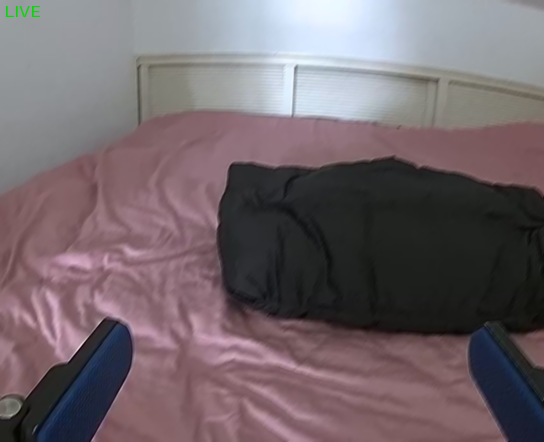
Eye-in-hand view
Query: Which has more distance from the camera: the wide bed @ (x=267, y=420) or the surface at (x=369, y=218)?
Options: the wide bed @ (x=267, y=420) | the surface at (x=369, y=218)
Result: the surface at (x=369, y=218)
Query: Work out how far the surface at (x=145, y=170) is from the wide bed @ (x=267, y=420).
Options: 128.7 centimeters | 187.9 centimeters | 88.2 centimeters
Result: 88.2 centimeters
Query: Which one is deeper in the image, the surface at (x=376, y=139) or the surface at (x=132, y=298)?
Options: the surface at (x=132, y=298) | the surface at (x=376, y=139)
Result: the surface at (x=376, y=139)
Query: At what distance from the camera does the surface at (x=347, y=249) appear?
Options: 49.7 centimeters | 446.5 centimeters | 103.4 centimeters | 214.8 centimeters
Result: 49.7 centimeters
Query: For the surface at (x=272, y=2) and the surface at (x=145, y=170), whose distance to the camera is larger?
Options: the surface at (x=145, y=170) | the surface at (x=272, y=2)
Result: the surface at (x=272, y=2)
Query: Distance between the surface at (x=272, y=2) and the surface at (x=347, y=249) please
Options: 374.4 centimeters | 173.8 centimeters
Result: 173.8 centimeters
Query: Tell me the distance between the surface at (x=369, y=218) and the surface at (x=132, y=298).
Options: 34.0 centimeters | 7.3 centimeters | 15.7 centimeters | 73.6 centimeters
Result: 34.0 centimeters
